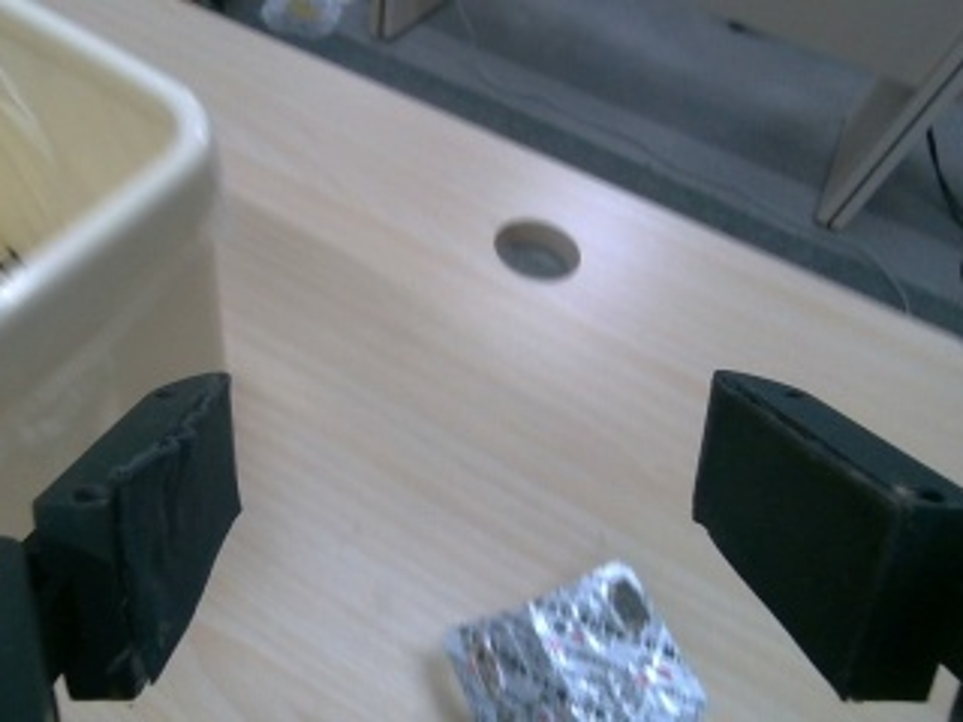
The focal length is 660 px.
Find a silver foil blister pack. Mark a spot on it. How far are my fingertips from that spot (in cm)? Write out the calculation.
Where the fingertips would meet: pixel (457, 399), depth ≈ 11.2 cm
Silver foil blister pack: pixel (576, 657), depth ≈ 23.3 cm
Forward = object depth - fingertip depth = 23.3 - 11.2 = 12.1 cm
Right of the fingertips ≈ 5.2 cm
Down from the fingertips ≈ 9.9 cm
Distance = sqrt(forward^2 + right^2 + down^2) = sqrt(12.1^2 + 5.2^2 + 9.9^2) = 16.5 cm
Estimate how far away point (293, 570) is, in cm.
25.1
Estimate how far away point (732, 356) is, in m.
0.341
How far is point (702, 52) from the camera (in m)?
1.842
